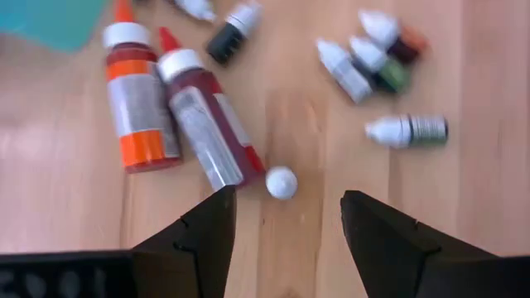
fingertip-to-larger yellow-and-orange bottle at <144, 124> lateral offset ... left: 8.5 centimeters
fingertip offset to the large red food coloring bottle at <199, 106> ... left: 5.0 centimeters, up: 2.6 centimeters, forward: 6.2 centimeters
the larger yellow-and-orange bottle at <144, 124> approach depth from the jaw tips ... 6.1 centimeters
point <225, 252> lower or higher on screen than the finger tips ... lower
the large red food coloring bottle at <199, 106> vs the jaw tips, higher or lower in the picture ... higher
